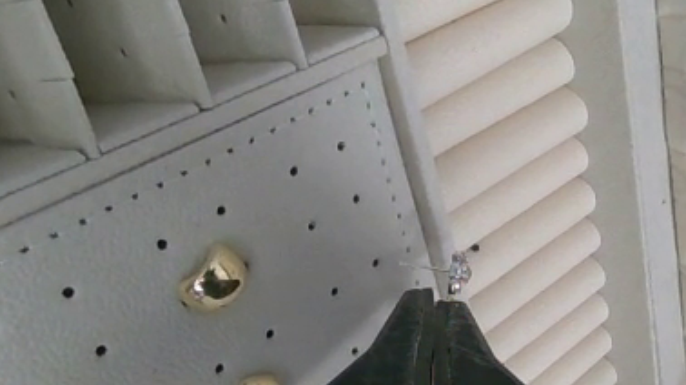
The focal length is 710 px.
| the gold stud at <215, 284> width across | 12 millimeters |
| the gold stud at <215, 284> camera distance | 127 millimeters |
